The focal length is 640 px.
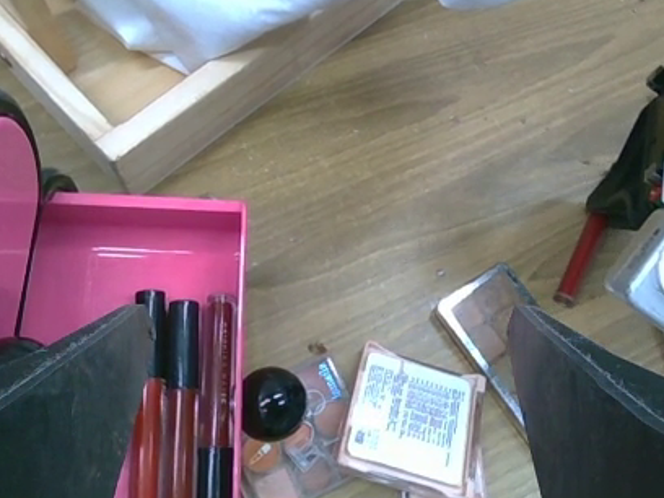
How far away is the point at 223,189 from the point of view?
1.273 feet

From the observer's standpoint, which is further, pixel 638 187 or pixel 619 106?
pixel 619 106

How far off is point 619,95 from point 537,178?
0.095 meters

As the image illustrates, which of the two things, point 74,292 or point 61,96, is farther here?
point 61,96

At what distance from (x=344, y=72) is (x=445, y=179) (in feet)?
0.326

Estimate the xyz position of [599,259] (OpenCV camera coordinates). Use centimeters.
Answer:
(16.7, 0.7, 39.0)

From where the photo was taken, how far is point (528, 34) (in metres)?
0.444

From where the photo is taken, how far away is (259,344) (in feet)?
1.175

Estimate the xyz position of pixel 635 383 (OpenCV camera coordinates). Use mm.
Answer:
(46, 20, 94)

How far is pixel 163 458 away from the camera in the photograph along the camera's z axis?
10.15 inches

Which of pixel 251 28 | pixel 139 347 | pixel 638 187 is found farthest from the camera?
pixel 251 28

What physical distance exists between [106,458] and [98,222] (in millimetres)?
174

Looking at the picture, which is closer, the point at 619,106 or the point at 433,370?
the point at 433,370

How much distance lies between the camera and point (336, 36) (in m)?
0.412

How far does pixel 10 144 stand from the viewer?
0.717ft

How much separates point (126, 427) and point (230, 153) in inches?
10.92

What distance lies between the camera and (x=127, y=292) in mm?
287

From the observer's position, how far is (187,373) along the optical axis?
10.52 inches

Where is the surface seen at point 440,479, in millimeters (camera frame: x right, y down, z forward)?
(53, 113, 312)

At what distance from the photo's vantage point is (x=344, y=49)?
0.428 metres

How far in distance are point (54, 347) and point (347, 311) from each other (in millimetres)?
258

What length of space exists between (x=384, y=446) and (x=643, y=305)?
0.146 metres

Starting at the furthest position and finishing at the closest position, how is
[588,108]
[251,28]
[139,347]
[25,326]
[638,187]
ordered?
[588,108], [251,28], [638,187], [25,326], [139,347]
